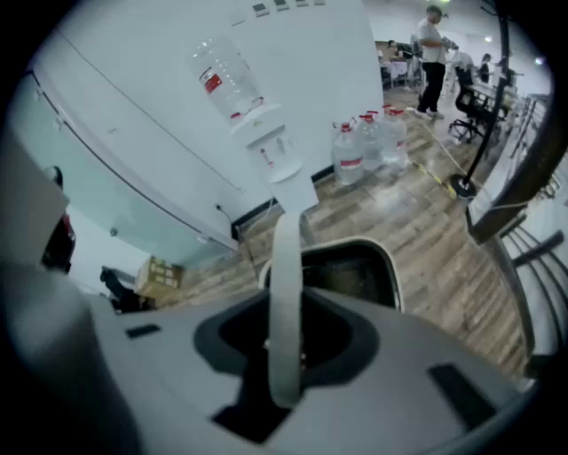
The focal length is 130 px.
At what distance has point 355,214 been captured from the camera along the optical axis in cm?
98.2

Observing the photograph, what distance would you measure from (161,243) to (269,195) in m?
1.19

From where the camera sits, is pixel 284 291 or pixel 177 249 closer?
pixel 284 291

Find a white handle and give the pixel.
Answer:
[286, 267]

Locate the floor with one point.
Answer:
[444, 267]

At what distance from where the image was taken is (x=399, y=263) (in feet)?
2.26

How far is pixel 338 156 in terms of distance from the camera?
3.184 ft

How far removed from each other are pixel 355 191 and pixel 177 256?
6.481ft

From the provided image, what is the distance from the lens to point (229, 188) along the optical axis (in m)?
1.10

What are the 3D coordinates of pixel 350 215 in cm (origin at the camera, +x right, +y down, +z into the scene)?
(50.8, -8.0, 99.7)

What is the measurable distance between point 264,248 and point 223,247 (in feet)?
1.31

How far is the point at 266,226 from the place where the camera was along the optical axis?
4.263ft

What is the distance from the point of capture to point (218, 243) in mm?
1132

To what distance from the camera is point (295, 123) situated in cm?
84.3

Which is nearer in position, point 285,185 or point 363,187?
point 285,185

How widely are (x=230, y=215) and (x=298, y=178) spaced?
82.1cm

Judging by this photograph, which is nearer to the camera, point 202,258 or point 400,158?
point 400,158

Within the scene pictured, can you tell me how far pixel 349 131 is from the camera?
810mm

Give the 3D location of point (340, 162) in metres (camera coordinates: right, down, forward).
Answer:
(0.452, -0.525, 1.006)
